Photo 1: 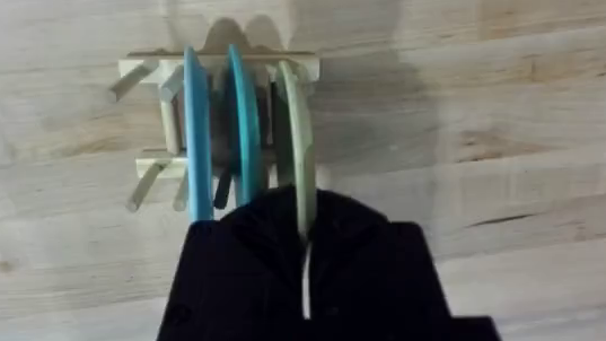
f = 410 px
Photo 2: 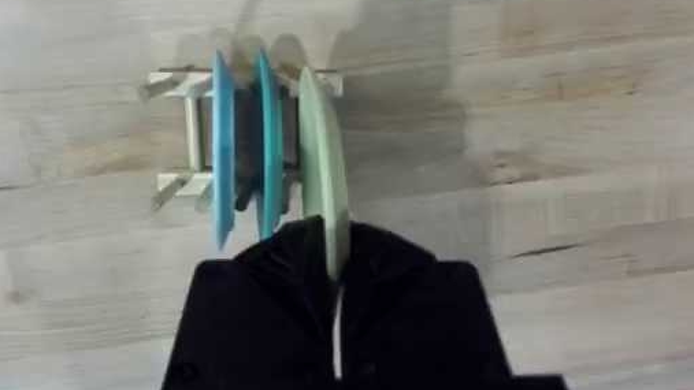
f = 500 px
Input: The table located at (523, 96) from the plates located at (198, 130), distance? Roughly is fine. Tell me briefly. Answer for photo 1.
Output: Around 237 millimeters.
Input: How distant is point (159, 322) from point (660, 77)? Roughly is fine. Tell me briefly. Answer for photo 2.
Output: That's roughly 412 millimeters.
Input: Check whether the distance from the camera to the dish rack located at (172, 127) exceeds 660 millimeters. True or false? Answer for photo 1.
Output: False.
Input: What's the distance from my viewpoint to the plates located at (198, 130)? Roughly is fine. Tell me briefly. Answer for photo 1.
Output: Its depth is about 202 millimeters.
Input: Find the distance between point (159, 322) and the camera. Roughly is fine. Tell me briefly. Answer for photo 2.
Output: 384 millimeters from the camera.
